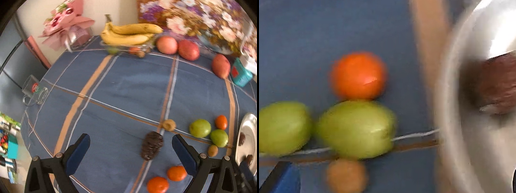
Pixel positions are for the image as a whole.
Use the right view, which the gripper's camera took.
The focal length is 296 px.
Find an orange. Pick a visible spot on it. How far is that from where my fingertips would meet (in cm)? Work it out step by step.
Where the fingertips would meet: pixel (407, 166), depth ≈ 12.9 cm
Orange: pixel (358, 75), depth ≈ 19.4 cm
Forward = object depth - fingertip depth = 19.4 - 12.9 = 6.5 cm
Right of the fingertips ≈ -3.2 cm
Down from the fingertips ≈ -4.2 cm
Straight-line distance = √(forward² + right² + down²) = √(6.5² + (-3.2)² + (-4.2)²) = 8.4 cm
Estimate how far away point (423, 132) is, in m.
0.192
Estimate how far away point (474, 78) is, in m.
0.178
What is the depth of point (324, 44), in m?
0.245
